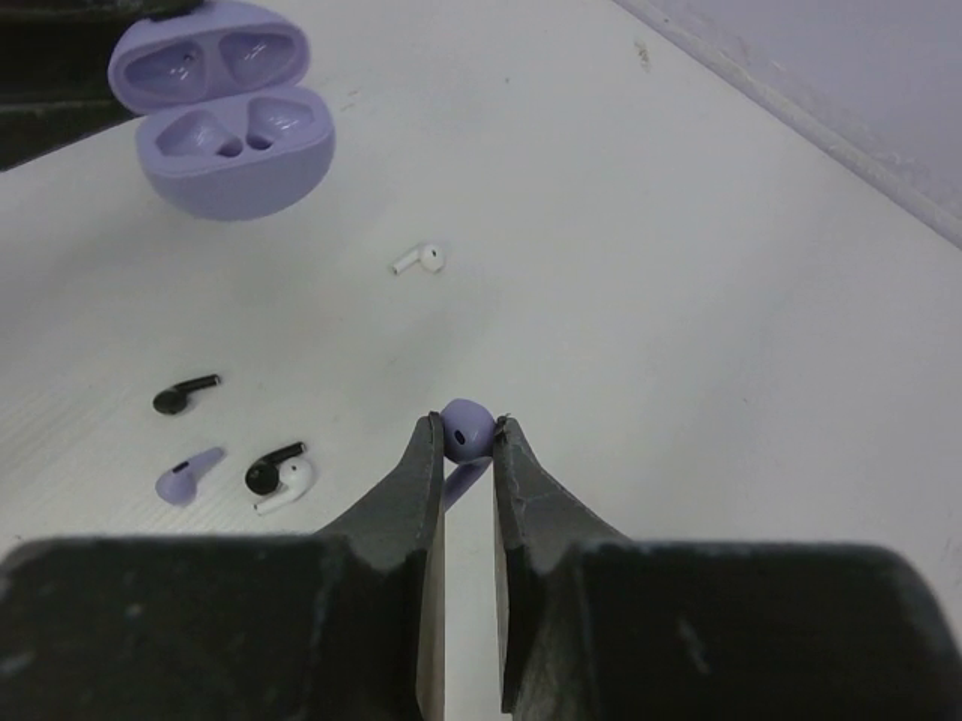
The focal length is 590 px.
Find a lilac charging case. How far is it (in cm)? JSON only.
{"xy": [235, 143], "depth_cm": 14.5}
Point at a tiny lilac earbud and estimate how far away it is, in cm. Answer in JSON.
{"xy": [175, 487], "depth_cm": 27.0}
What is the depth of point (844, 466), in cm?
35.9
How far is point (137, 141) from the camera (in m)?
0.14
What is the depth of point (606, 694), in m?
0.04
